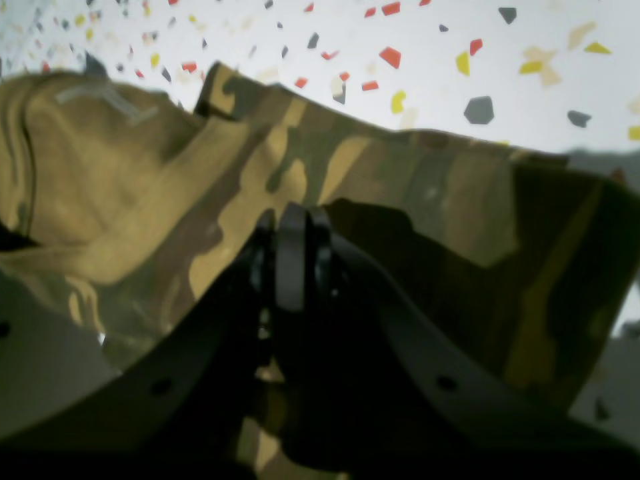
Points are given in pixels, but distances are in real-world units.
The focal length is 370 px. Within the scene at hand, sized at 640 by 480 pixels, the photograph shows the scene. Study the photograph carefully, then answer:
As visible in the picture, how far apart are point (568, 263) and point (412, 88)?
0.385 ft

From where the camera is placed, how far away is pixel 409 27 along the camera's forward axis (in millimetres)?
208

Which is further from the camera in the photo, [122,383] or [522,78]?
[522,78]

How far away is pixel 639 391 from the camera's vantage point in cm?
15.4

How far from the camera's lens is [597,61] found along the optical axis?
17.2 centimetres

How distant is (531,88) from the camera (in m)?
0.18

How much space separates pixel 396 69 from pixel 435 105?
33 millimetres

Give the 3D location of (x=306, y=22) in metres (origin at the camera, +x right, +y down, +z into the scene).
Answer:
(-0.009, -0.141, 0.236)

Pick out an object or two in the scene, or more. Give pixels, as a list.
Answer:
- camouflage cloth [407, 174]

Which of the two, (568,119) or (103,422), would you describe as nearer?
(103,422)

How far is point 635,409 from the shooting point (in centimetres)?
15.3

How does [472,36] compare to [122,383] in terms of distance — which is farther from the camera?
[472,36]

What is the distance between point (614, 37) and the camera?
17.0 cm

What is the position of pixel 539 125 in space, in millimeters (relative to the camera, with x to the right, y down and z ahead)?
(103, -55, 178)

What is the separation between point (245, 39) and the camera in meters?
0.25

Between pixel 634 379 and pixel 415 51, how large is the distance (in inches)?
7.31

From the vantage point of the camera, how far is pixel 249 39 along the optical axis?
0.827 ft

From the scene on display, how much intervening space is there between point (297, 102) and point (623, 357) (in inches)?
8.01
